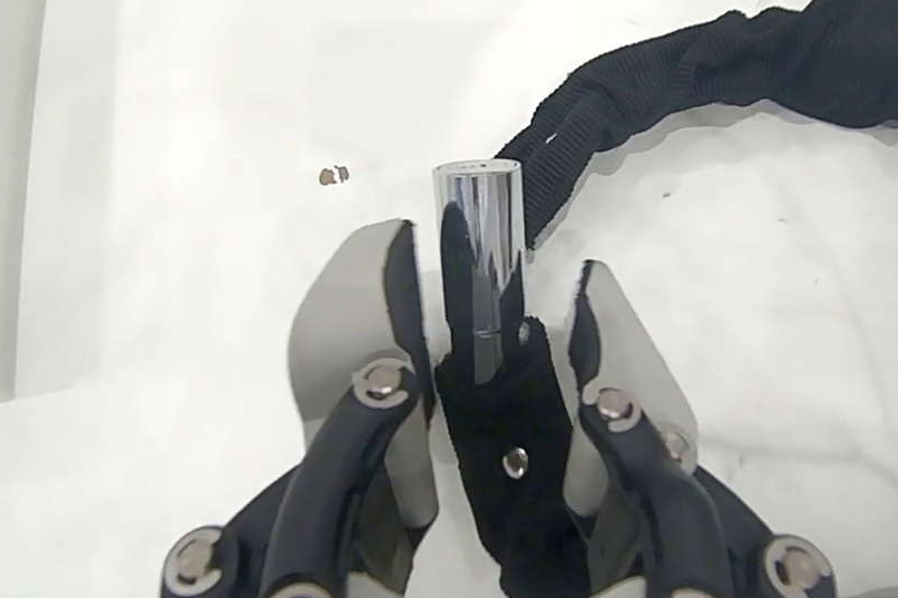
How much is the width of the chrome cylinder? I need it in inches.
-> 0.7 inches
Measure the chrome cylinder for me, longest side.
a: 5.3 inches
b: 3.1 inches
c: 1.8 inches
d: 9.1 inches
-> c: 1.8 inches
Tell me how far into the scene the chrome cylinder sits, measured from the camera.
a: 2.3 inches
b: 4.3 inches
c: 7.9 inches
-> b: 4.3 inches
